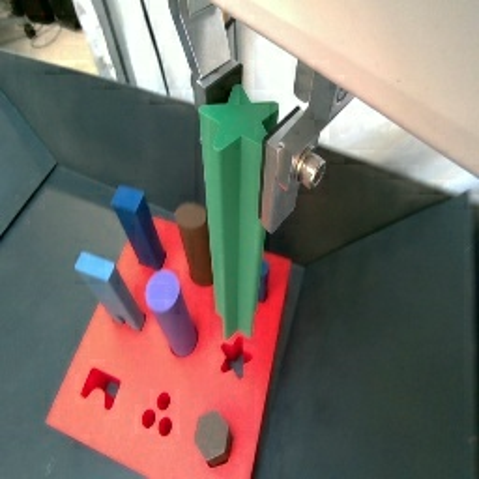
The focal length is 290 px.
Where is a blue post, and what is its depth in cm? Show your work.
Position in the image: (130, 204)
Edges: (127, 233), (152, 221)
Span in the image = √((152 - 127)² + (233 - 221)²) = 28 px
Physical span ≈ 3.2 cm
Depth = focal length · physical span / span in the image = 290 · 3.2 / 28 = 33.1 cm
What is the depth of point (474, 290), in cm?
30.0
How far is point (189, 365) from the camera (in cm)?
33.9
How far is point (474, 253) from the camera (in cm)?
30.2
